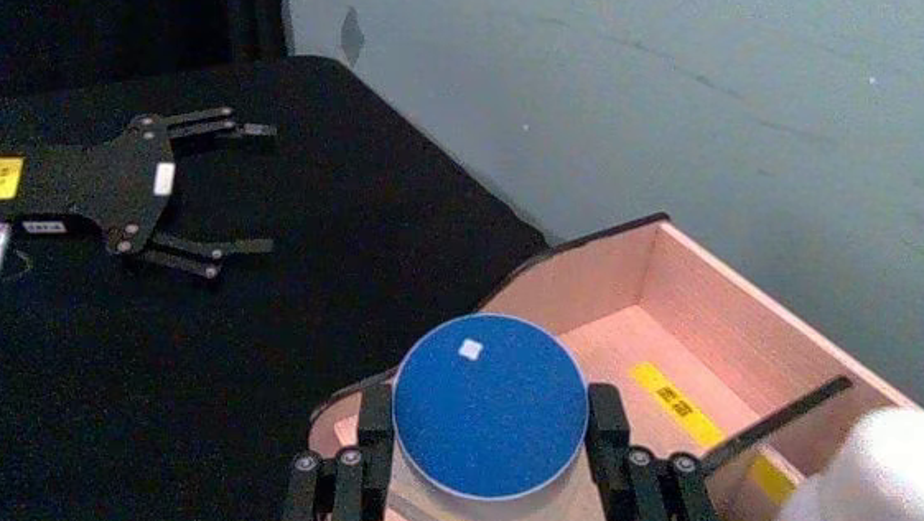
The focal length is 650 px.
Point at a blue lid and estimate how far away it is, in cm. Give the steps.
Position in the image: (491, 401)
Endpoints: (394, 406), (587, 406)
Size in pixels = 587 - 394 = 193 px
True size ~ 4.5 cm
Depth = focal length * true size / size in pixels = 650 * 4.5 / 193 = 15.2 cm
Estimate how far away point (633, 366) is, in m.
0.312
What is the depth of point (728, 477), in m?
0.224
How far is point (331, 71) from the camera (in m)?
0.799
